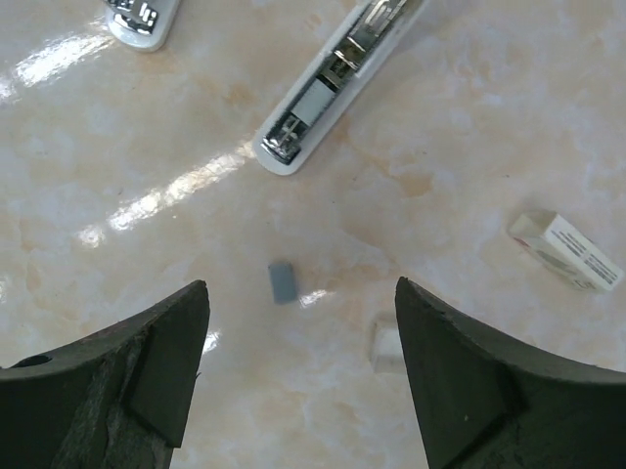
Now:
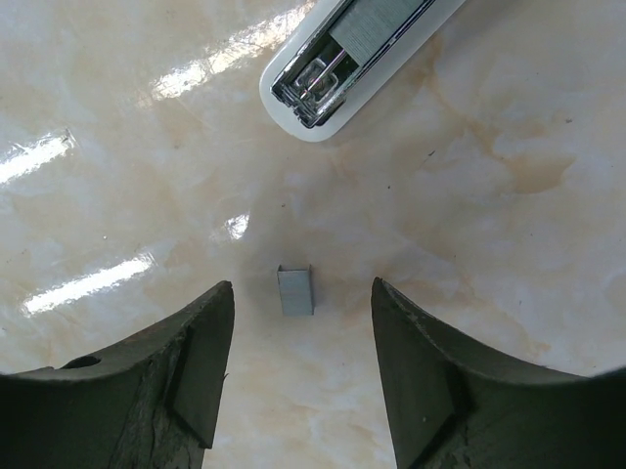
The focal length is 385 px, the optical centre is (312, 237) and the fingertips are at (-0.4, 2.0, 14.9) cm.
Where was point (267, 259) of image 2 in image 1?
[259, 263]
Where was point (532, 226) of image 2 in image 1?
[422, 216]
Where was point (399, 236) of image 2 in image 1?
[345, 235]
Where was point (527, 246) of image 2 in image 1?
[423, 230]
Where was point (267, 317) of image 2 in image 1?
[262, 310]
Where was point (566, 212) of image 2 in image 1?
[439, 205]
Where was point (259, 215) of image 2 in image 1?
[252, 231]
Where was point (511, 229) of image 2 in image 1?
[410, 220]
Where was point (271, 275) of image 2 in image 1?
[263, 273]
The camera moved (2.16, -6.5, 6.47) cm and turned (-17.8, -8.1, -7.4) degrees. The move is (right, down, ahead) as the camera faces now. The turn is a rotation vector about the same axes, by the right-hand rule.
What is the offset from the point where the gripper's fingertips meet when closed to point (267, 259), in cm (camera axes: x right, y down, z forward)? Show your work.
Match in image 1: (259, 263)
Lens distortion: small
Corrected for the turn = (259, 263) rotated by (17.8, 8.1, 7.4) degrees = (318, 138)
Disparity in y = 138 - 259 = -121 px
Pixels from centre = 138 - 237 = -99 px
Depth = (focal length * move down - pixels from centre * move ahead) / disparity = (385 * (-6.5) - (-99) * 6.47) / (-121) = (-2502.5 - (-640.53)) / (-121) = -1861.97 / (-121) = 15.4 cm
Right of the camera = (x - centre x) * depth / focal length = (267 - 312) * 15.4 / 385 = -1.8 cm
Down from the camera = (y - centre y) * depth / focal length = (259 - 237) * 15.4 / 385 = 0.9 cm
Offset = (right, down, depth) - fingertips = (-1.8, 0.9, 15.4) - (-0.4, 2.0, 14.9) = (-1.4, -1.1, 0.5) cm
If I closed now, would that point be between the fingertips? maybe
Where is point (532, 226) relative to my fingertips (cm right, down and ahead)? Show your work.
Match in image 1: (422, 216)
Lens distortion: small
Corrected for the turn = (422, 216) rotated by (17.8, 8.1, 7.4) degrees = (504, 106)
Disparity in y = 106 - 226 = -120 px
Pixels from centre = 106 - 237 = -131 px
Depth = (focal length * move down - pixels from centre * move ahead) / disparity = (385 * (-6.5) - (-131) * 6.47) / (-120) = (-2502.5 - (-847.57)) / (-120) = -1654.93 / (-120) = 13.8 cm
Right of the camera = (x - centre x) * depth / focal length = (532 - 312) * 13.8 / 385 = 7.9 cm
Down from the camera = (y - centre y) * depth / focal length = (226 - 237) * 13.8 / 385 = -0.4 cm
Offset = (right, down, depth) - fingertips = (7.9, -0.4, 13.8) - (-0.4, 2.0, 14.9) = (8.3, -2.4, -1.1) cm
If I closed now, would that point be between the fingertips? no
